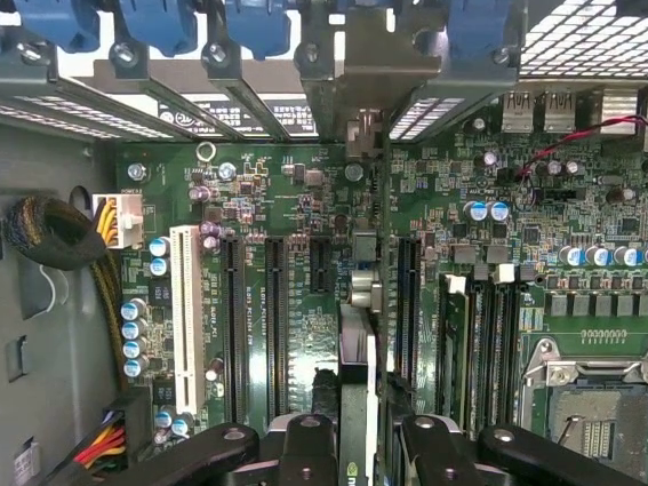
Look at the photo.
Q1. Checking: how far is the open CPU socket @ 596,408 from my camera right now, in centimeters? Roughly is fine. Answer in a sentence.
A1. The open CPU socket @ 596,408 has a depth from the camera of 21 cm.

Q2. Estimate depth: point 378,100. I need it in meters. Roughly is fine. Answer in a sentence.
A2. From where the picture was taken, point 378,100 is about 0.12 m away.

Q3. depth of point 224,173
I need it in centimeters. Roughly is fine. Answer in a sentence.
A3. Point 224,173 lies at roughly 21 cm from the camera.

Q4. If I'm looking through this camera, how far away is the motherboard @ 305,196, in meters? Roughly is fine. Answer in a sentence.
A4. Measured from the camera, the motherboard @ 305,196 is 0.21 m away.

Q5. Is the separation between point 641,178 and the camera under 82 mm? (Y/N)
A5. N

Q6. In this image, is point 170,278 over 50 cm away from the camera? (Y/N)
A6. N

